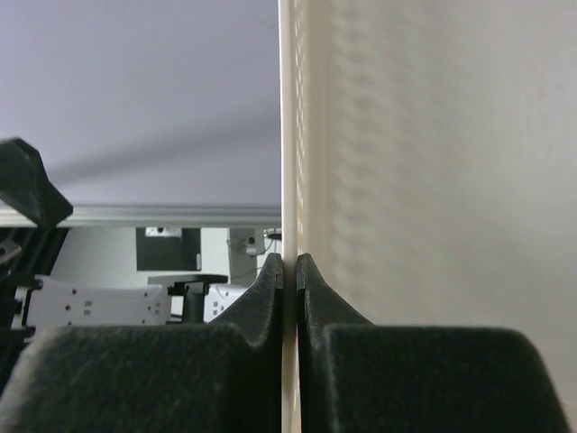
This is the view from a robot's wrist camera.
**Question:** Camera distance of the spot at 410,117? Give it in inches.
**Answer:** Depth: 8.0 in.

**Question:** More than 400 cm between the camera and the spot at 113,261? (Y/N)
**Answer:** N

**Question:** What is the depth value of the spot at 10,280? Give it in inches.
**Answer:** 13.0 in.

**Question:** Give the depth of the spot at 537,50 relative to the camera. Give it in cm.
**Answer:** The depth is 20.0 cm.

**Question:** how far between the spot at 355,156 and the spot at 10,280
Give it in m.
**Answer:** The distance is about 0.343 m.

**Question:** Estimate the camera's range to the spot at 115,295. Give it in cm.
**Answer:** Looks like 42.6 cm.

